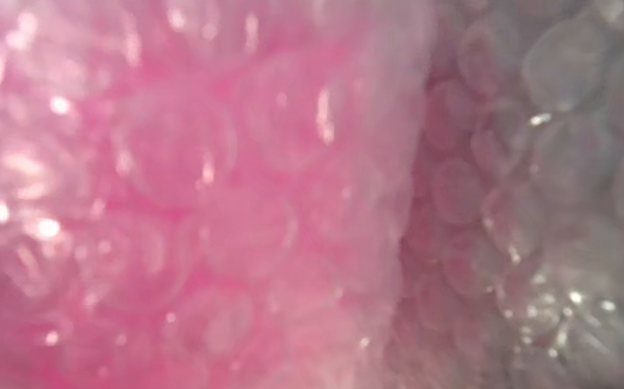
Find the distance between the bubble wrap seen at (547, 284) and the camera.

7.0 cm

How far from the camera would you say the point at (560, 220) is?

6.6 cm

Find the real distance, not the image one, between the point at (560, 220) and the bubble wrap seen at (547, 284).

0.9 cm

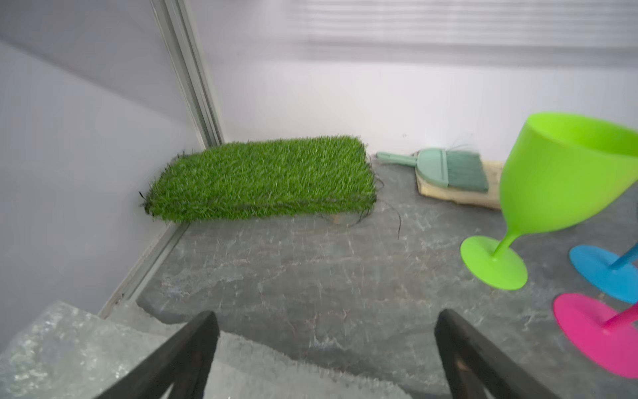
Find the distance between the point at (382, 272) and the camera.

28.0 cm

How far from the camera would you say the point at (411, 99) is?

43.4 cm

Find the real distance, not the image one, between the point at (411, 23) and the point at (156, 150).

46.0 cm

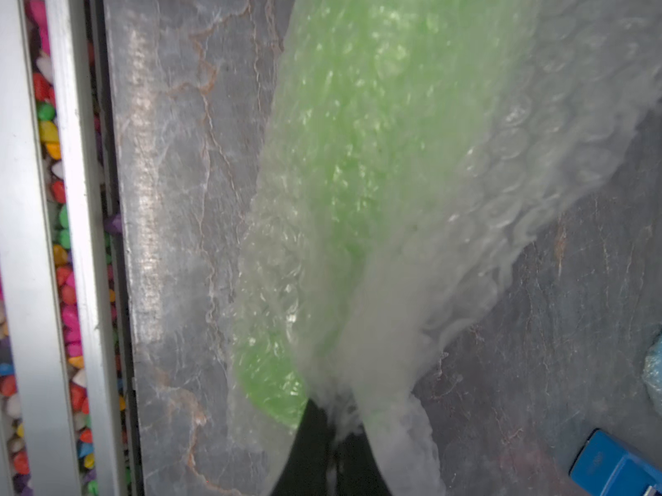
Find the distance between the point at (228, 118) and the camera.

14.3 cm

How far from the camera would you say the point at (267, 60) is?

14.3 cm

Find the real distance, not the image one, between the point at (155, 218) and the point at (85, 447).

12.8 cm

